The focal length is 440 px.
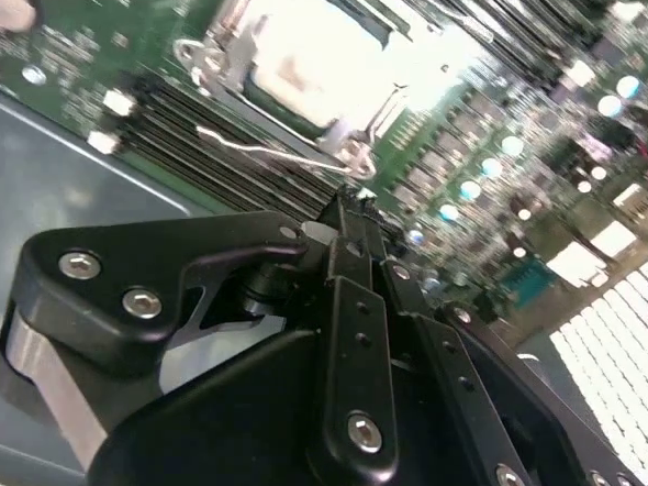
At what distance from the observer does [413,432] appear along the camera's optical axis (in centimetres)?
7.5

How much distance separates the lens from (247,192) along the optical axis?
215mm

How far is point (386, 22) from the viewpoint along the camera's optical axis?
17.0 centimetres

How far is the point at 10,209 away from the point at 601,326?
28.6 centimetres

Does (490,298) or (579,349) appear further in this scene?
(490,298)

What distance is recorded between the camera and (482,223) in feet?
0.730

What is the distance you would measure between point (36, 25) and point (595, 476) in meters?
0.235

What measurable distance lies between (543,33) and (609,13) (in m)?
0.024

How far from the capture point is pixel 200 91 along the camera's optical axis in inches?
7.47

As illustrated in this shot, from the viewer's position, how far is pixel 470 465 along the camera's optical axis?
6.6 centimetres

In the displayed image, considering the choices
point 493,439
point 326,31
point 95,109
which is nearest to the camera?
point 493,439

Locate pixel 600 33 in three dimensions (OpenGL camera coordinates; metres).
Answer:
(0.108, 0.082, -0.170)

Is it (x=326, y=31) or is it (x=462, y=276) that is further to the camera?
(x=462, y=276)

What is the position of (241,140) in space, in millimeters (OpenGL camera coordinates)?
(-38, 47, -201)

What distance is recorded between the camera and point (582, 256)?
0.198 metres

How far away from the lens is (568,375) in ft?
0.641

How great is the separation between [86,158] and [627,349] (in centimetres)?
25.0

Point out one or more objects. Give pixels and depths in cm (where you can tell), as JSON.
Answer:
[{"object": "thin wire locking lever", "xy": [272, 148]}, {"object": "cpu", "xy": [316, 58], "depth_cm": 17.5}]
